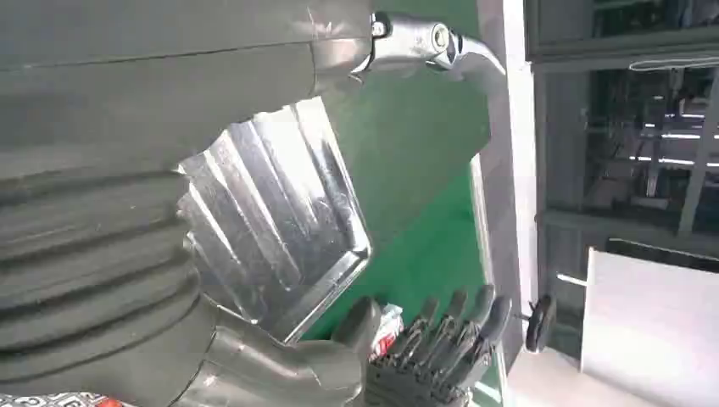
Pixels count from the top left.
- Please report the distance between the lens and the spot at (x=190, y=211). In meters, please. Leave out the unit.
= 0.239
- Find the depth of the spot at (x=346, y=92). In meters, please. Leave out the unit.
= 0.387
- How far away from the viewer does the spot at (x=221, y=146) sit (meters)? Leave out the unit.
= 0.251
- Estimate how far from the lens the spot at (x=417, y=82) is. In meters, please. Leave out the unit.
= 0.480
